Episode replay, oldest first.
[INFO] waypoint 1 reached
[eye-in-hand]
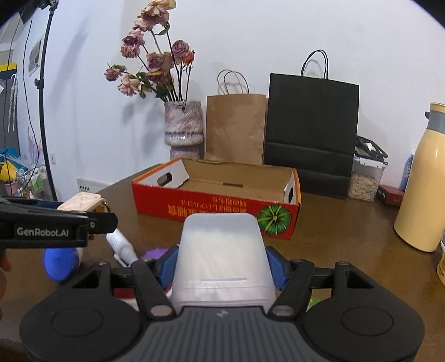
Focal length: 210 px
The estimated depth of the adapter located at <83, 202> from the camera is 15.9 cm.
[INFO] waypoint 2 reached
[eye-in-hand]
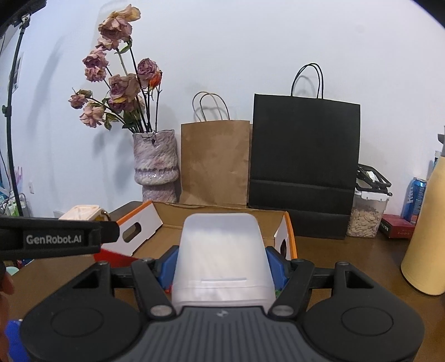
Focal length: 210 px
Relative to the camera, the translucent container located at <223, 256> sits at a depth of 11.6 cm.
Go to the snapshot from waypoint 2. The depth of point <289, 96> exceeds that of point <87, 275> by 32.9 cm.
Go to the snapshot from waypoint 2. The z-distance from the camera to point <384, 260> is 34.2 cm.
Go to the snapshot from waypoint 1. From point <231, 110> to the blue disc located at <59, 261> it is 58.8 cm.
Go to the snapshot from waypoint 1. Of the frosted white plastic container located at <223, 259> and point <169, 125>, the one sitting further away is point <169, 125>.
